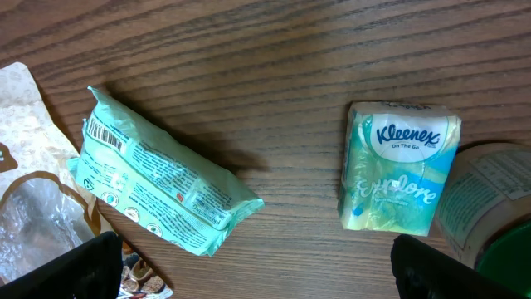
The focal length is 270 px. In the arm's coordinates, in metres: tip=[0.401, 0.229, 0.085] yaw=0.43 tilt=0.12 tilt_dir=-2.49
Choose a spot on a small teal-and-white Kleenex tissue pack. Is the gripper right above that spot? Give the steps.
Small teal-and-white Kleenex tissue pack: at (402, 135)
Going straight down, the gripper lands at: (280, 141)
Error right in the picture ≈ 0.063 m
Error up in the picture ≈ 0.020 m
Picture right, in the arm's axes = (cos(yaw), sin(yaw)) = (cos(0.43), sin(0.43)) = (0.909, 0.417)
Picture up, in the arm's axes = (-sin(yaw), cos(yaw)) = (-0.417, 0.909)
Move = error right × picture right + error up × picture up = 0.063 × (0.909, 0.417) + 0.020 × (-0.417, 0.909) = (0.049, 0.044) m
Target = tip + move = (0.401, 0.229) + (0.049, 0.044) = (0.450, 0.273) m
Distance to move = √(0.049² + 0.044²) = 0.066 m
Lined up (within 0.02 m)? 0.066 ≥ 0.02, so no
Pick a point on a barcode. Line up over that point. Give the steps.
Barcode: at (98, 131)
Going straight down, the gripper lands at: (280, 141)
Error right in the picture ≈ -0.110 m
Error up in the picture ≈ 0.011 m
Picture right, in the arm's axes = (cos(yaw), sin(yaw)) = (cos(0.43), sin(0.43)) = (0.909, 0.417)
Picture up, in the arm's axes = (-sin(yaw), cos(yaw)) = (-0.417, 0.909)
Move = error right × picture right + error up × picture up = -0.110 × (0.909, 0.417) + 0.011 × (-0.417, 0.909) = (-0.105, -0.036) m
Target = tip + move = (0.401, 0.229) + (-0.105, -0.036) = (0.296, 0.193) m
Distance to move = √((-0.105)² + (-0.036)²) = 0.111 m
Lined up already (within 0.02 m)? 0.111 ≥ 0.02, so no
